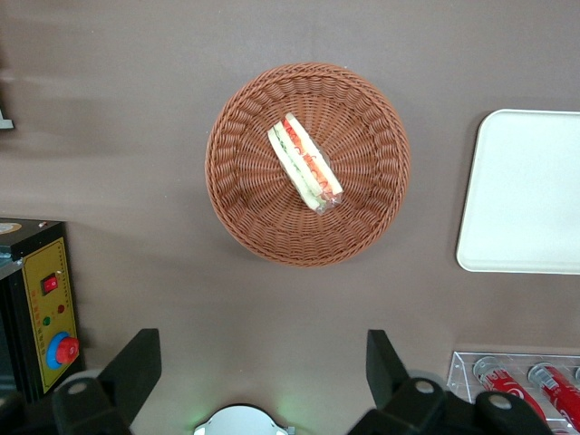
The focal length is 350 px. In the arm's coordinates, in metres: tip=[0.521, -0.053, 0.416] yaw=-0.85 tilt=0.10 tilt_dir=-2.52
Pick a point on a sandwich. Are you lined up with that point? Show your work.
Sandwich: pixel (304, 163)
Spot straight below the gripper: (285, 188)
Offset right in the picture ≈ 0.028 m
Offset up in the picture ≈ 0.047 m
Picture right, in the arm's axes = (cos(yaw), sin(yaw)) = (cos(-0.85), sin(-0.85)) = (0.660, -0.751)
Picture up, in the arm's axes = (-sin(yaw), cos(yaw)) = (0.751, 0.660)
Move = offset right × picture right + offset up × picture up = 0.028 × (0.660, -0.751) + 0.047 × (0.751, 0.660) = (0.054, 0.010) m
New position = tip + move = (0.521, -0.053) + (0.054, 0.010) = (0.575, -0.043) m
Length of the move = √(0.054² + 0.010²) = 0.055 m
Lined up (within 0.02 m)? 0.055 ≥ 0.02, so no
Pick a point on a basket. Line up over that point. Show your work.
Basket: pixel (245, 208)
Spot straight below the gripper: (285, 188)
Offset right in the picture ≈ -0.064 m
Offset up in the picture ≈ -0.032 m
Picture right, in the arm's axes = (cos(yaw), sin(yaw)) = (cos(-0.85), sin(-0.85)) = (0.660, -0.751)
Picture up, in the arm's axes = (-sin(yaw), cos(yaw)) = (0.751, 0.660)
Move = offset right × picture right + offset up × picture up = -0.064 × (0.660, -0.751) + (-0.032) × (0.751, 0.660) = (-0.066, 0.027) m
New position = tip + move = (0.521, -0.053) + (-0.066, 0.027) = (0.455, -0.026) m
Length of the move = √((-0.066)² + 0.027²) = 0.071 m
Lined up before the move (within 0.02 m)? 0.071 ≥ 0.02, so no
